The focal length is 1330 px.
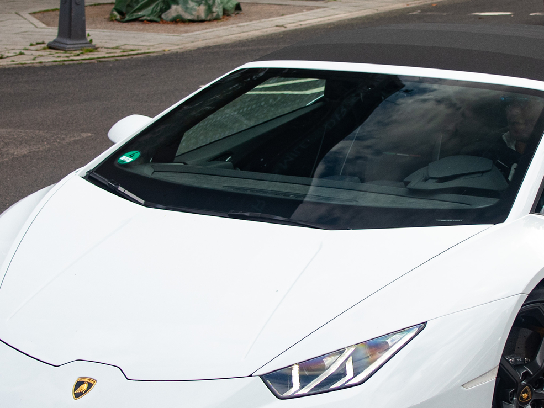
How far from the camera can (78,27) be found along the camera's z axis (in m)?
15.0

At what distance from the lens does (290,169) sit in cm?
445

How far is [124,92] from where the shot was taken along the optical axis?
11941mm

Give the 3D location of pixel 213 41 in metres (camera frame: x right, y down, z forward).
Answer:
(-0.68, -1.90, 15.67)

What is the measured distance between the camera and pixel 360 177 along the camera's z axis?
4313 millimetres

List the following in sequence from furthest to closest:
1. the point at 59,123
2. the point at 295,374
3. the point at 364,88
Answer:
1. the point at 59,123
2. the point at 364,88
3. the point at 295,374

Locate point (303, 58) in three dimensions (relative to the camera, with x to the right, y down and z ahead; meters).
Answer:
(0.12, -0.54, 4.94)

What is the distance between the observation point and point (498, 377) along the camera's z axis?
149 inches

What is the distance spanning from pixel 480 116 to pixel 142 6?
1315cm

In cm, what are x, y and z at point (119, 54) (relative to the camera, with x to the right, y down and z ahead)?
(-166, -163, 1470)

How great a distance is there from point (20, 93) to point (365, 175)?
27.2 feet

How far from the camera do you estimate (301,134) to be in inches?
182

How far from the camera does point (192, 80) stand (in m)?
12.4

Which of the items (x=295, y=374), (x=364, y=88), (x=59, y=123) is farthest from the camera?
(x=59, y=123)

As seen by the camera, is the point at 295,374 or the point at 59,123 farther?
the point at 59,123

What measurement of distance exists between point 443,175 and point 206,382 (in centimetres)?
123

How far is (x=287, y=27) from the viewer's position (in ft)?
54.4

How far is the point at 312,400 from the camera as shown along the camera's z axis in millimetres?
3366

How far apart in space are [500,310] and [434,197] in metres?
0.59

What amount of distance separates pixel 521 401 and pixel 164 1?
13.8m

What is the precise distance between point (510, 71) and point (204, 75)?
27.3 feet
